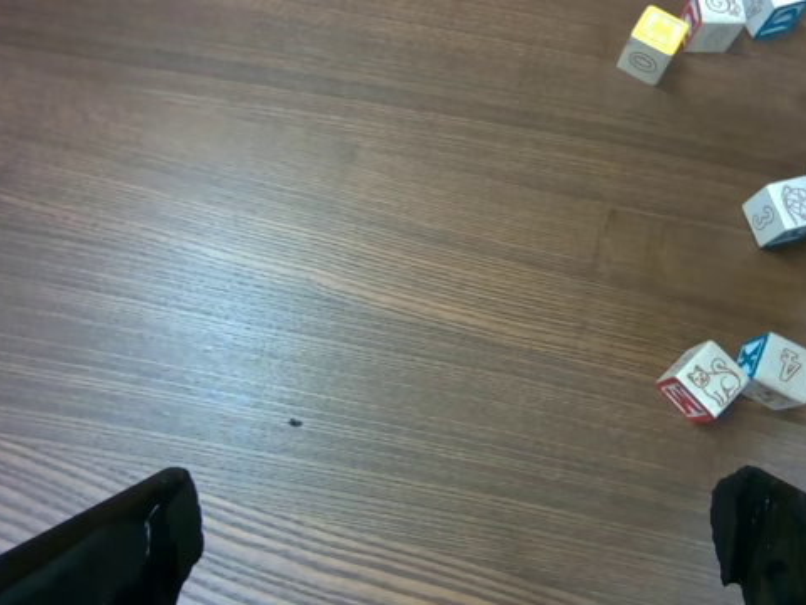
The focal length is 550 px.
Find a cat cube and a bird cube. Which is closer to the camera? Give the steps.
Cat cube: pixel (660, 31), depth ≈ 34.6 cm
Bird cube: pixel (702, 384), depth ≈ 28.4 cm
Depths: 28.4 < 34.6
Closer to the camera: bird cube
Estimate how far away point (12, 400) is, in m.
0.296
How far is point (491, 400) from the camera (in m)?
0.307
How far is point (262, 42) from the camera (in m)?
0.366
